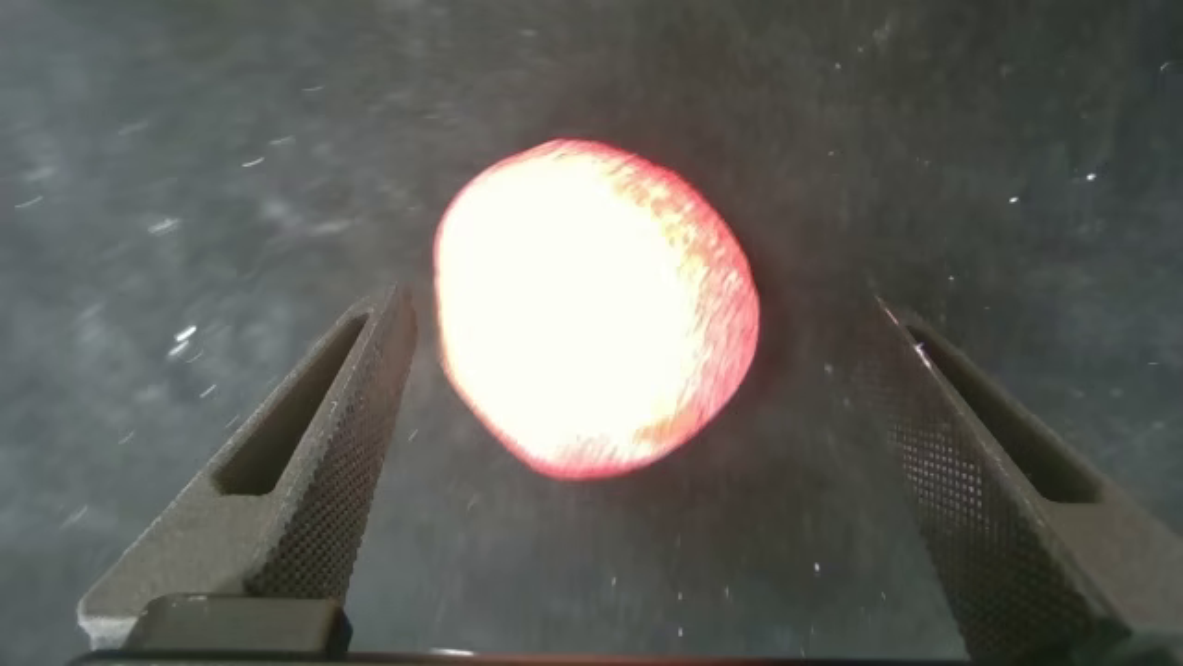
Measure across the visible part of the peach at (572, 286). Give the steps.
Real size ≈ 6.6 cm
Edges: (478, 176), (697, 432)
Size in the image = sqrt((697 - 478)^2 + (432 - 176)^2) = 337 px
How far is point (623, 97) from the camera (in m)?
0.146
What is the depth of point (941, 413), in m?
0.095
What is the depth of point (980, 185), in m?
0.149
